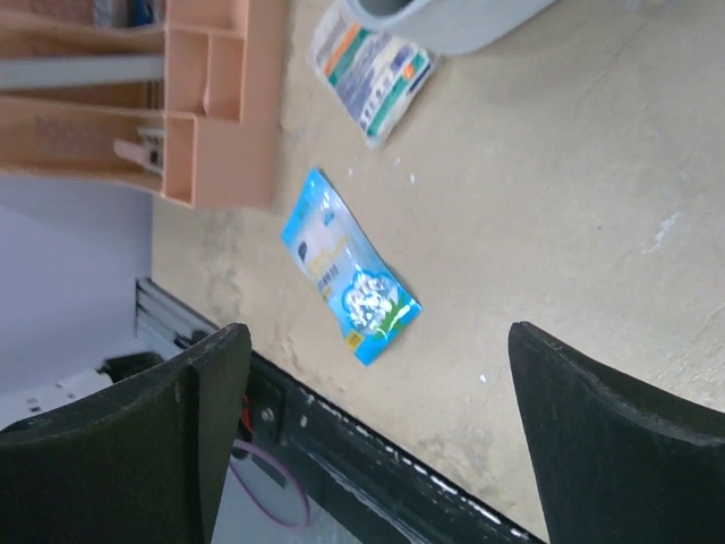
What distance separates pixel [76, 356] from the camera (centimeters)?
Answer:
76.3 centimeters
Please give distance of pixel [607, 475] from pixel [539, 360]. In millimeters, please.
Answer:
38 millimeters
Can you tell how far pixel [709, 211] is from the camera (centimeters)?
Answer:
25.5 centimeters
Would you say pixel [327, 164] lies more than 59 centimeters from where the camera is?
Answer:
nope
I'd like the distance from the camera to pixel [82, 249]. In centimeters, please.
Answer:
72.8 centimeters
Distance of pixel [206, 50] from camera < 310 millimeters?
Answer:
nope
